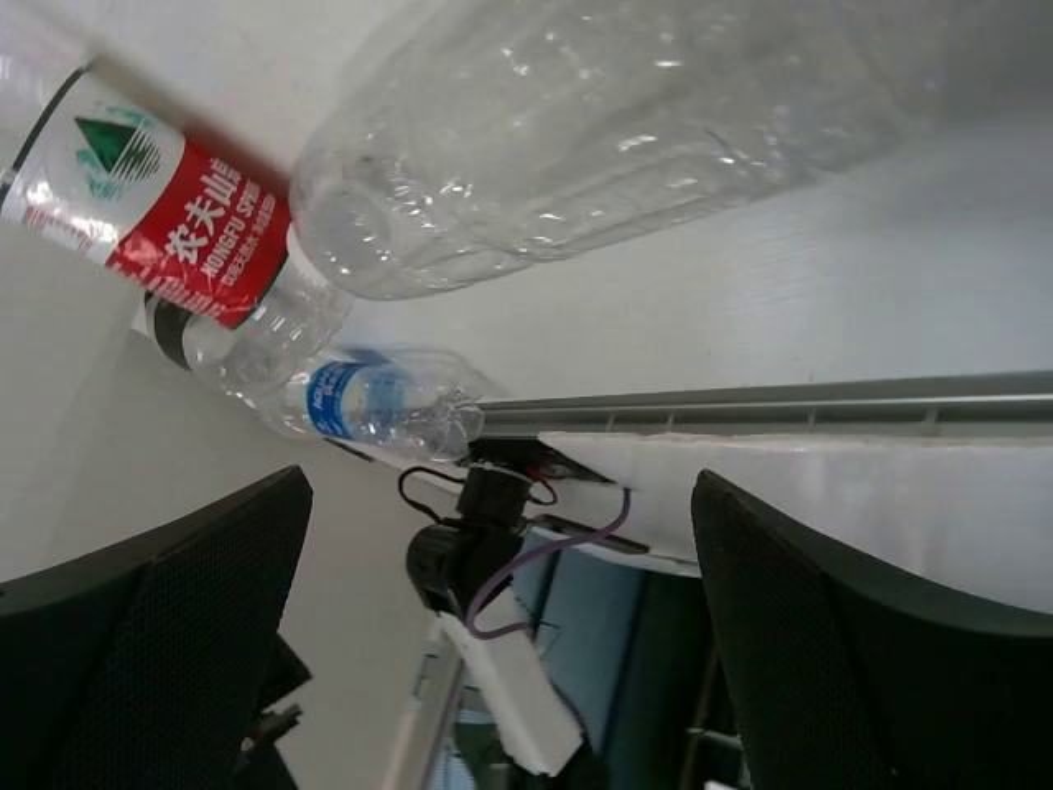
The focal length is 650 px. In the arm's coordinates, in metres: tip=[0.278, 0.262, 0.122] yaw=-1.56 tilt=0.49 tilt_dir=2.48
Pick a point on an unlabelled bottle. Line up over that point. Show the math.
Unlabelled bottle: at (609, 132)
Spot straight below the gripper: (629, 112)
Error right in the image: about -0.004 m
Error up in the image: about -0.009 m
Image right, in the arm's axes = (cos(yaw), sin(yaw)) = (cos(-1.56), sin(-1.56)) = (0.011, -1.000)
Image up, in the arm's axes = (-sin(yaw), cos(yaw)) = (1.000, 0.011)
Move = error right * image right + error up * image up = -0.004 * (0.011, -1.000) + (-0.009) * (1.000, 0.011) = (-0.009, 0.004) m
New position = tip + move = (0.278, 0.262) + (-0.009, 0.004) = (0.269, 0.266) m
Length of the move = sqrt((-0.009)^2 + 0.004^2) = 0.010 m
Lined up already (within 0.02 m)? 0.010 < 0.02, so yes
